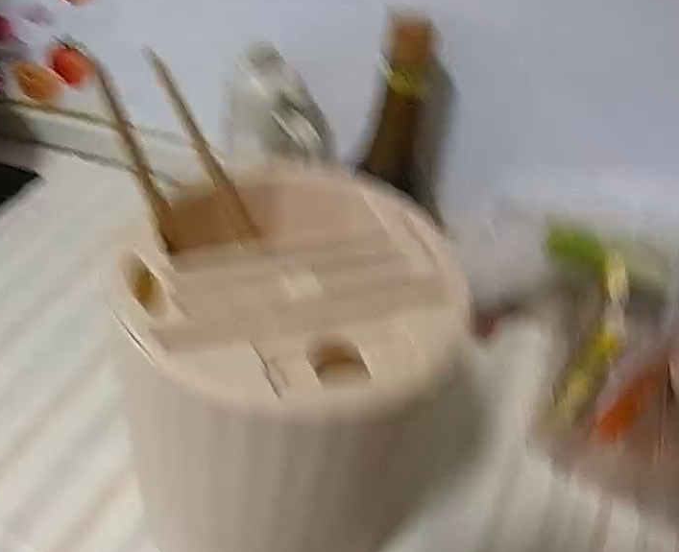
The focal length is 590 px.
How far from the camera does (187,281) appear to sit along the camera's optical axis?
0.698ft

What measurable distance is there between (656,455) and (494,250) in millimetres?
206

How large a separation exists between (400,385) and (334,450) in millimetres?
32

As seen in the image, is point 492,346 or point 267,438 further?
point 492,346

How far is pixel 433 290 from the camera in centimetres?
23.1

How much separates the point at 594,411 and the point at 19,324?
1.473 ft

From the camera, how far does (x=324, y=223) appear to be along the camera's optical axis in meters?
0.268

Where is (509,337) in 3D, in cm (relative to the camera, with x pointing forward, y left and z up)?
(50.4, -15.1, -4.8)

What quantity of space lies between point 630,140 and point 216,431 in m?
0.377

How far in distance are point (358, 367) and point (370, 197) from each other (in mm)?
98

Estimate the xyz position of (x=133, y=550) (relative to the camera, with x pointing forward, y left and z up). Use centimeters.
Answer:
(31.1, 12.1, -16.5)

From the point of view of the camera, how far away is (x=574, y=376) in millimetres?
379

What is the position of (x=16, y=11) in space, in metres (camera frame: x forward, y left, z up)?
(0.539, 0.328, 0.317)

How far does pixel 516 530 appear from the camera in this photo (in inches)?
14.55

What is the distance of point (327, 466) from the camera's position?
20.0cm

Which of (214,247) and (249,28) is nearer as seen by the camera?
(214,247)

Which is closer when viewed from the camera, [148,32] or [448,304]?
[448,304]

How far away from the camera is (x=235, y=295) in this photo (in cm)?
21.2

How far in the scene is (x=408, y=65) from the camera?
388 mm

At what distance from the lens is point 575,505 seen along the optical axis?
39.2 centimetres

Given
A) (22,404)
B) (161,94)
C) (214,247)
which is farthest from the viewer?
(161,94)

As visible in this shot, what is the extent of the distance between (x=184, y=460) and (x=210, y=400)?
0.047 m

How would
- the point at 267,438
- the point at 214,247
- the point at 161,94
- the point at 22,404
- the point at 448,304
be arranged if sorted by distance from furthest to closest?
the point at 161,94 > the point at 22,404 > the point at 214,247 > the point at 448,304 > the point at 267,438
